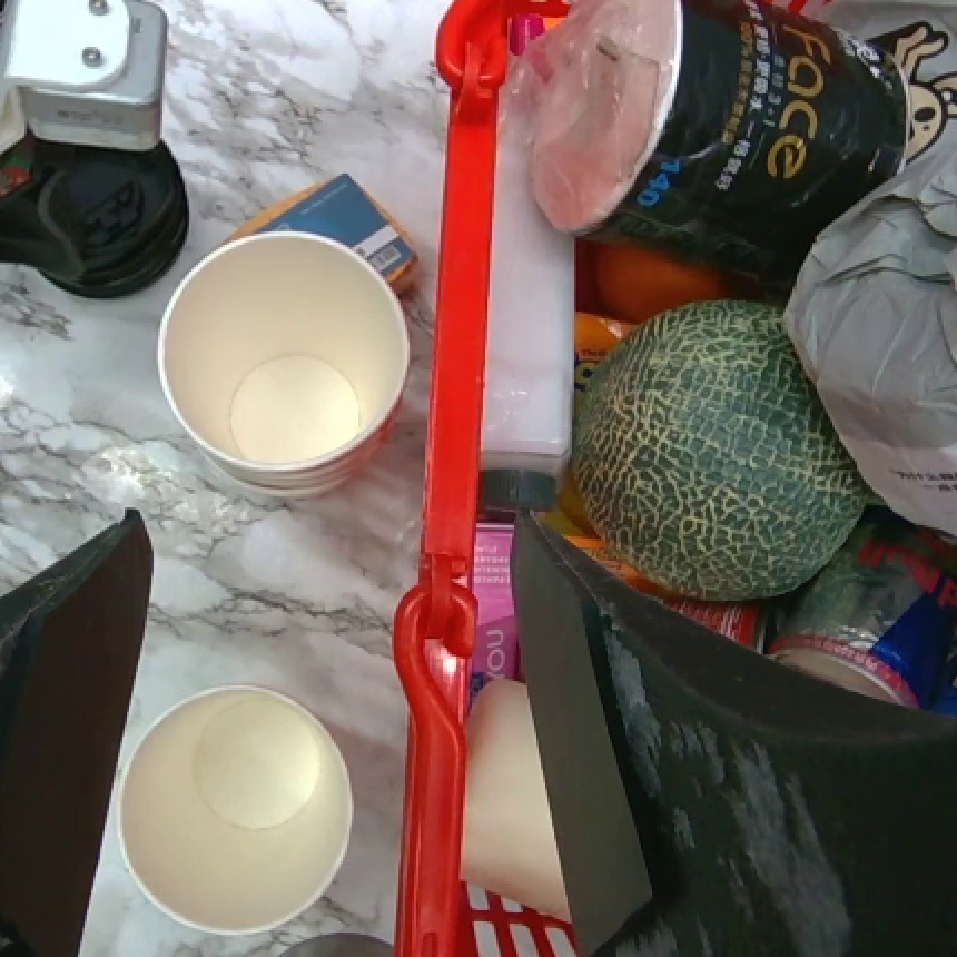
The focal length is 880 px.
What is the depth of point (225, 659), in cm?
44.1
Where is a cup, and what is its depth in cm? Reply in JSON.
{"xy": [281, 332], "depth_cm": 39.0}
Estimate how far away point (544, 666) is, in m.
0.125
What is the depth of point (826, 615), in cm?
32.0
